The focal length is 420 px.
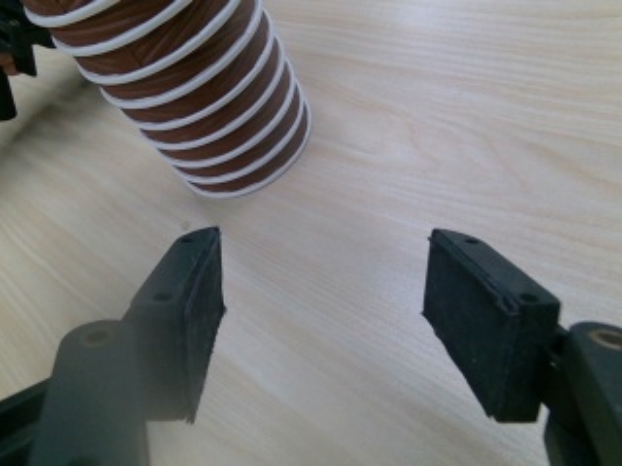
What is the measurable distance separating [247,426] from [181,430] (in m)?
0.032

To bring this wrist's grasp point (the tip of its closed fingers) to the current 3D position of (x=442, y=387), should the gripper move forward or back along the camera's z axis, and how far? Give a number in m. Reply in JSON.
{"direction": "forward", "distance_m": 0.044}

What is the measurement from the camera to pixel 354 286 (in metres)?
0.187

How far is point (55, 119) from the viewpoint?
1.134ft

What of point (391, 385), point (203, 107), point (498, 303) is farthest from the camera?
point (203, 107)

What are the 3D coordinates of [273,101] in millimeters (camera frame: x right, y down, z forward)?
(-19, -64, 205)

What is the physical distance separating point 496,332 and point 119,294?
20.5 centimetres

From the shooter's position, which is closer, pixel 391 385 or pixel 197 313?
pixel 197 313

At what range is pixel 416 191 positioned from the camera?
20.1 cm

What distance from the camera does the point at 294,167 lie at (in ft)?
0.763

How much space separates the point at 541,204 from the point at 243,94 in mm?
136

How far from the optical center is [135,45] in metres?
0.153

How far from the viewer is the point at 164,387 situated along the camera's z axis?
7.3cm

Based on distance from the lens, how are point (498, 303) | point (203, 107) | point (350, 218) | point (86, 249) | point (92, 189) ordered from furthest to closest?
point (92, 189), point (86, 249), point (350, 218), point (203, 107), point (498, 303)

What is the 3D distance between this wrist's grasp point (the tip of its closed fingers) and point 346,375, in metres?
0.075

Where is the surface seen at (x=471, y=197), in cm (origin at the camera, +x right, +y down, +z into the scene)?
(7.1, -1.6, 19.1)

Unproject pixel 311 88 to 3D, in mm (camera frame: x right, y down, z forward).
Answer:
(0, -89, 260)

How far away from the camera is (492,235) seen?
17.9 centimetres

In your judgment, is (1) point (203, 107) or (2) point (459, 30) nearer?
(1) point (203, 107)

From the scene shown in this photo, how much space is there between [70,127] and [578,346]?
0.369 metres

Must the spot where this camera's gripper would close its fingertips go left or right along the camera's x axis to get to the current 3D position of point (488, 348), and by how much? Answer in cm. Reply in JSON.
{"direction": "right", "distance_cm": 3.1}

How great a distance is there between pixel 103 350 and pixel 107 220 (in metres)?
0.223

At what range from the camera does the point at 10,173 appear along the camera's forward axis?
328 millimetres

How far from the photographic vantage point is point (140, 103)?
17.7 cm

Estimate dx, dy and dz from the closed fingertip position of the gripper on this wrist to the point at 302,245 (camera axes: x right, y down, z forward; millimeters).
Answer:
(-7, -2, 94)

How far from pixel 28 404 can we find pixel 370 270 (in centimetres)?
14.5

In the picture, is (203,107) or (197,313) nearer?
(197,313)
